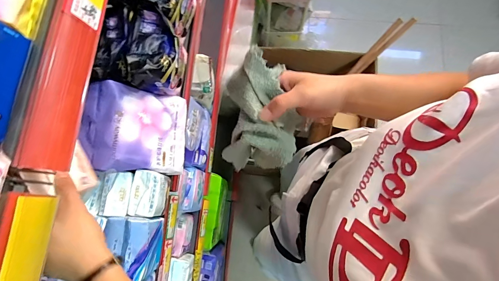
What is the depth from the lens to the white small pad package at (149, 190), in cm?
52.8
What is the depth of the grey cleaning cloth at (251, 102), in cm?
38.3
